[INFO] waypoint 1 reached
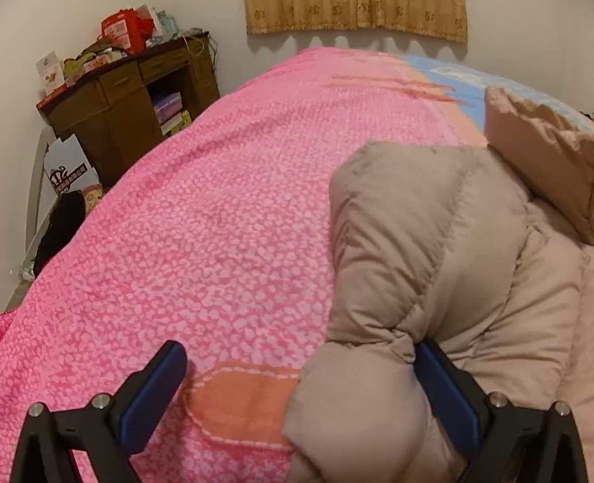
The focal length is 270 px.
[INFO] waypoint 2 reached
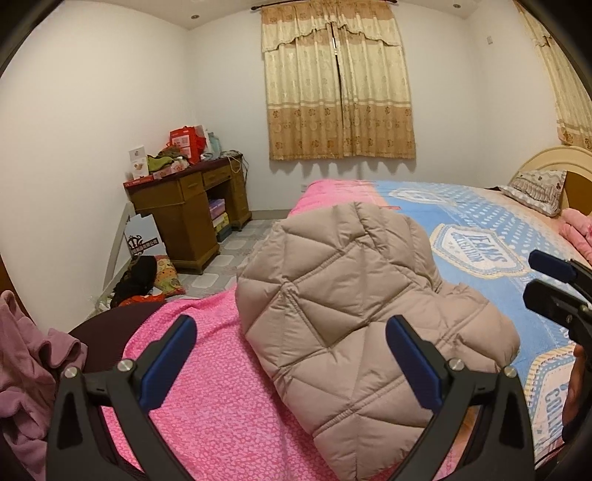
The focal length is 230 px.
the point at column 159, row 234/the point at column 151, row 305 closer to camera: point at column 151, row 305
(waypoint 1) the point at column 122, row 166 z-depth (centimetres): 111
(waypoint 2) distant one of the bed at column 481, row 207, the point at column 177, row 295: point at column 177, row 295
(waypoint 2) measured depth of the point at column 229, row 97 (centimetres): 191
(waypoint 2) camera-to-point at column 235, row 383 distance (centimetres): 21
